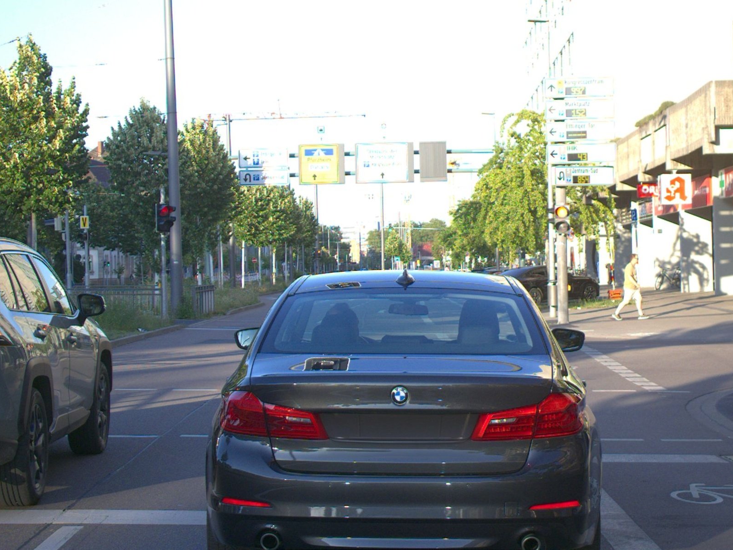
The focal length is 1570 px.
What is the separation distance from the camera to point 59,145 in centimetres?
3369

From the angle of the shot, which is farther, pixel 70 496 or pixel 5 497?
pixel 70 496

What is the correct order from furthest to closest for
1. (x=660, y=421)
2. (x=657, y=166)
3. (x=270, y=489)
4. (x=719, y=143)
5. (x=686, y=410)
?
(x=657, y=166), (x=719, y=143), (x=686, y=410), (x=660, y=421), (x=270, y=489)

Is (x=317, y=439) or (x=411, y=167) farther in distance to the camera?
(x=411, y=167)

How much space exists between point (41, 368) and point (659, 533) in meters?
3.81

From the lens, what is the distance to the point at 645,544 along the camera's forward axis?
851 cm

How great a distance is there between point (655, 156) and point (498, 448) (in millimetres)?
56764

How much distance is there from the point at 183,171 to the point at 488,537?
3875 cm

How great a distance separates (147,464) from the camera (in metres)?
11.7

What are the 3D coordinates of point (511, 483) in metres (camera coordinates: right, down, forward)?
(0.60, 0.85, 6.47)

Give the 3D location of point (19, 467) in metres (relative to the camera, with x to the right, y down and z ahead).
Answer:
(-2.04, 1.12, 9.22)

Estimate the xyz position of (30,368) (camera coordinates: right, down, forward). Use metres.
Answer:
(-1.98, 0.54, 9.22)

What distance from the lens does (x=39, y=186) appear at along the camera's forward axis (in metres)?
34.7

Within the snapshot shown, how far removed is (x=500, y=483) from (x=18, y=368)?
3.67 meters

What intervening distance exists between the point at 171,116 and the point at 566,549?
46434mm

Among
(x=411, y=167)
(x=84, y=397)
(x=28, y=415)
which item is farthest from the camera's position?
(x=411, y=167)

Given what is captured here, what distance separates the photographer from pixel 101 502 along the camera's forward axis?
388 inches

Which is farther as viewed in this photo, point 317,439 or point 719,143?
point 719,143

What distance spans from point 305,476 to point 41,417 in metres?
3.58

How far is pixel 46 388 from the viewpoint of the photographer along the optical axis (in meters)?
9.81

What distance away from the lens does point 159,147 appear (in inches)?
2009

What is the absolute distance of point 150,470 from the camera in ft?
37.1

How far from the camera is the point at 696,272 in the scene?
62.0 meters
